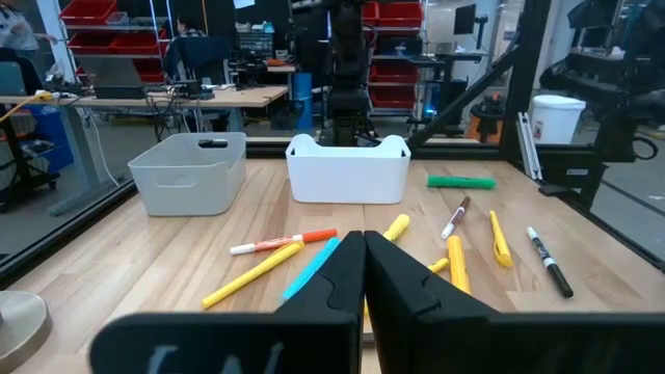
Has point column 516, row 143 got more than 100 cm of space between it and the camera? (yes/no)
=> no
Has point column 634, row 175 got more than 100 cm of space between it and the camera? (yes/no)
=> yes
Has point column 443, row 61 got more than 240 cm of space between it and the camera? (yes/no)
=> yes
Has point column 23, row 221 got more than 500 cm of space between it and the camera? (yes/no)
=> no
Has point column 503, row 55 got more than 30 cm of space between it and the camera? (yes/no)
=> yes
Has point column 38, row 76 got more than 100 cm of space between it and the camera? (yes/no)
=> yes
